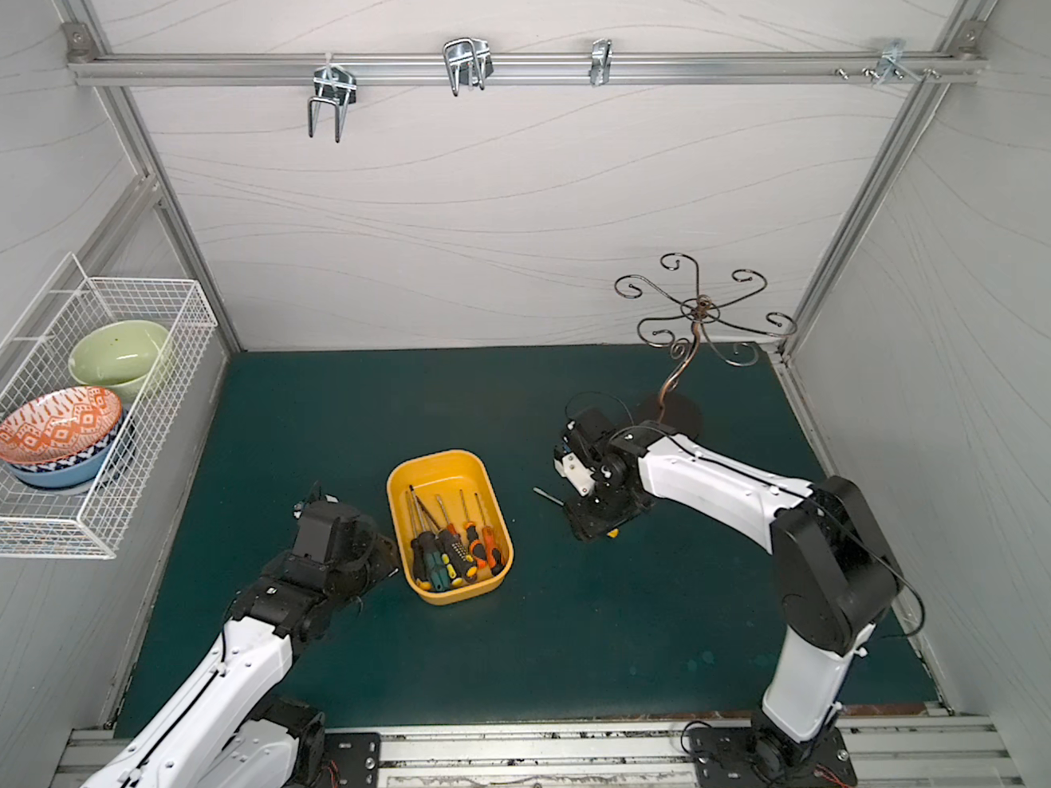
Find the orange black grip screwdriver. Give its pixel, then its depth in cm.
(493, 557), 90.6 cm
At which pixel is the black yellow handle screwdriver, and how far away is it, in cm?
(420, 541), 92.0 cm
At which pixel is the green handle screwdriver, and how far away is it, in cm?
(429, 548), 90.9 cm
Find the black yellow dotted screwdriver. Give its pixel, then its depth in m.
(458, 554), 0.890 m
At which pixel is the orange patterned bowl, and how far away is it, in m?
(61, 425), 0.651 m
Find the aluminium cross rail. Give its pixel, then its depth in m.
(84, 66), 0.778 m
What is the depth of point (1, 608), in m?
0.671
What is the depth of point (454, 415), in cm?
115.2
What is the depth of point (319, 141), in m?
0.761
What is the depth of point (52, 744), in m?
0.740
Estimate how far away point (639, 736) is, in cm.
78.5
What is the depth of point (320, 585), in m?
0.627
